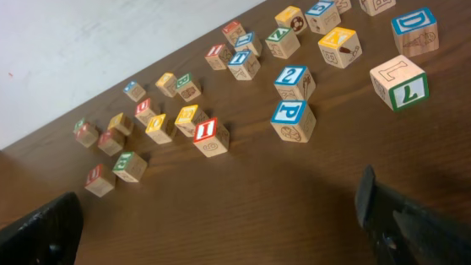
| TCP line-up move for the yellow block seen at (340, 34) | 137 mm to the right / 24 mm up. |
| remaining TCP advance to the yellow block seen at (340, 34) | 239 mm. |
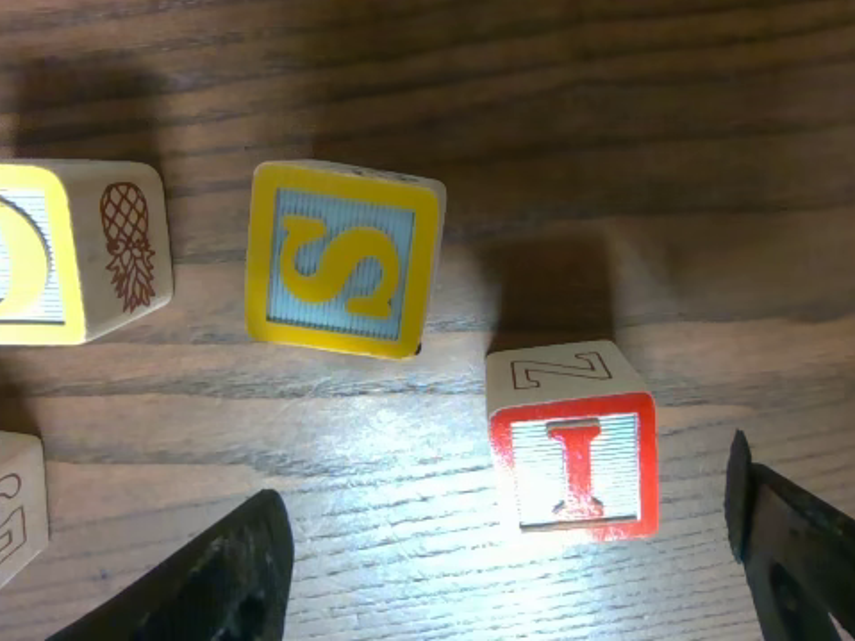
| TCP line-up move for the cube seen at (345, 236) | 25 mm to the left / 44 mm up. |
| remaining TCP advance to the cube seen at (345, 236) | 20 mm. |
